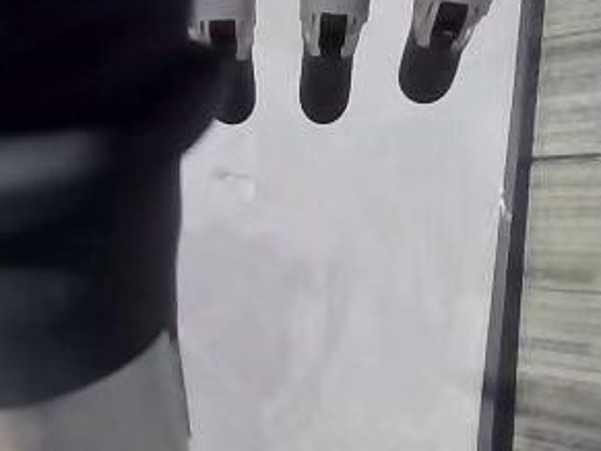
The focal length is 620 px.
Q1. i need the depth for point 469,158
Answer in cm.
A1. 55.2

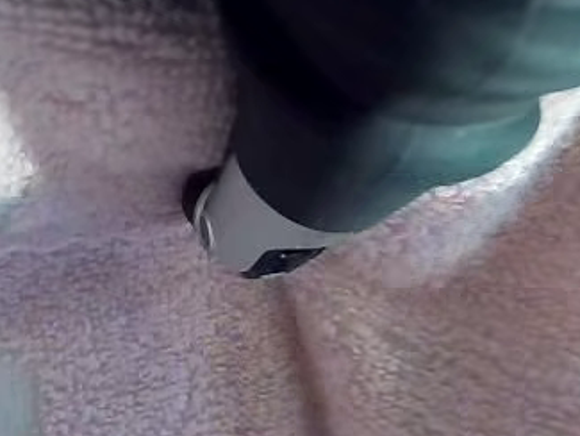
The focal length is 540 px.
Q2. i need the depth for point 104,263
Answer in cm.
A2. 13.2

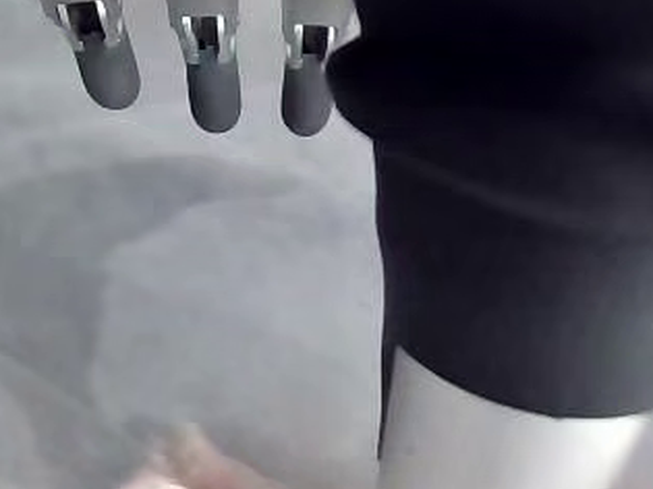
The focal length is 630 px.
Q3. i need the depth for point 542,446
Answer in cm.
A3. 6.5

